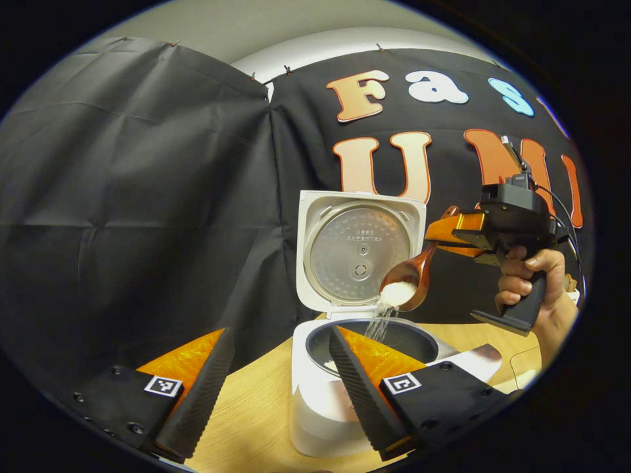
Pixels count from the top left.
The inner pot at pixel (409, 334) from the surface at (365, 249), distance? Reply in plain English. approx 19.3 centimetres
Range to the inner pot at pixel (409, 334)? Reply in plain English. Maybe 30.9 centimetres.
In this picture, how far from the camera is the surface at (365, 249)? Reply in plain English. It's 37.3 centimetres away.
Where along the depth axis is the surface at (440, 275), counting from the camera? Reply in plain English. Around 55.9 centimetres.
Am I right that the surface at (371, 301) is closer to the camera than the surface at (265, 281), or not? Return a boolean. True
